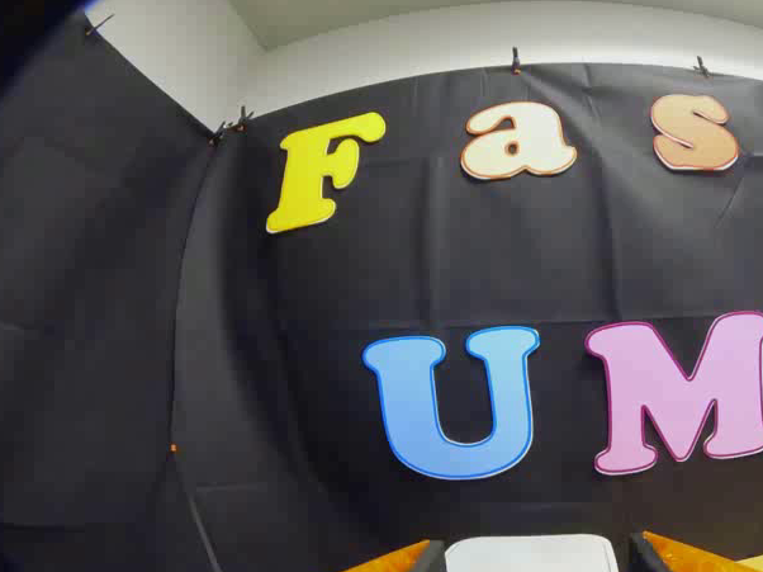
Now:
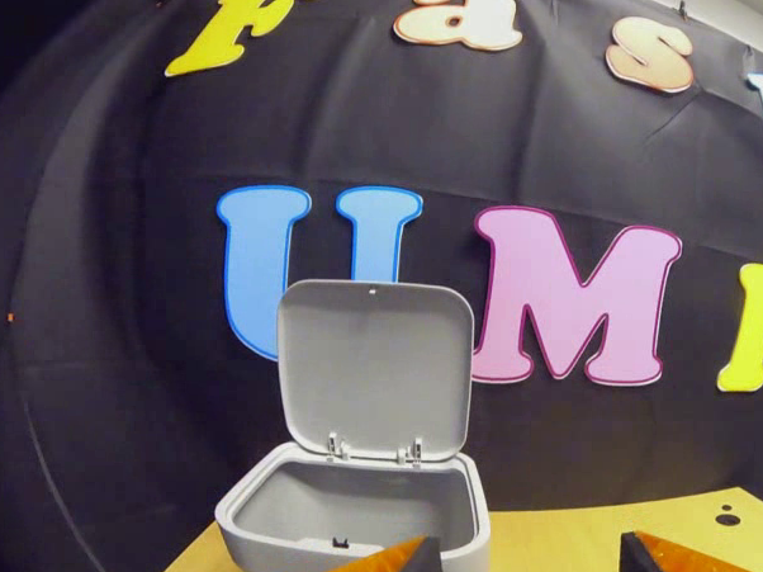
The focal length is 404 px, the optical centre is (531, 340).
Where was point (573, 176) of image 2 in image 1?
[660, 281]
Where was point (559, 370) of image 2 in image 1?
[681, 454]
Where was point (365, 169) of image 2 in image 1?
[482, 310]
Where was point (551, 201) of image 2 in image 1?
[647, 310]
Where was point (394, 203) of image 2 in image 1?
[515, 339]
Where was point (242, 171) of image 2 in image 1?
[379, 325]
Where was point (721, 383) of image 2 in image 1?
out of view
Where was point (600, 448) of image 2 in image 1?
[730, 513]
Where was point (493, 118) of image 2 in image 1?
[577, 241]
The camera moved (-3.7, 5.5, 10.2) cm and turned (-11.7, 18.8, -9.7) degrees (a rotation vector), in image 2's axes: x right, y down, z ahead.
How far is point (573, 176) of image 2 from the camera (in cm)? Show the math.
Match in image 1: (660, 281)
Lens distortion: too large to triangulate
Depth ≈ 60.9 cm
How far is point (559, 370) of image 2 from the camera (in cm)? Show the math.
Match in image 1: (681, 454)
Lens distortion: too large to triangulate
Depth ≈ 67.1 cm
